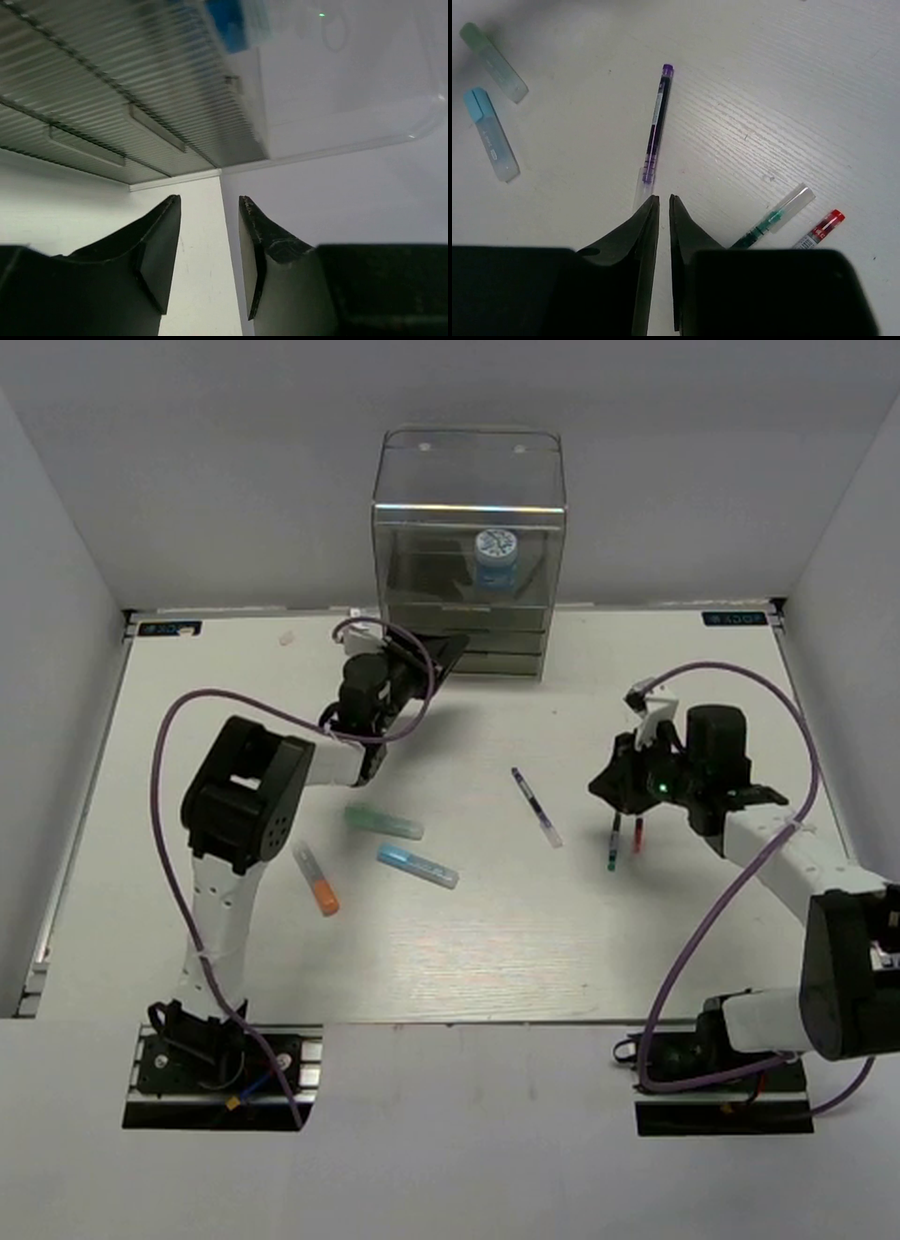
my fingertips and the blue roll at (227,24), less than 60 mm apart?
No.

How far must the end effector move forward until its tips are level with the organiser at (141,85)?
30 mm.

Estimate how far the organiser at (141,85) sits to the left or right of the gripper tips.
Left: 31 mm.

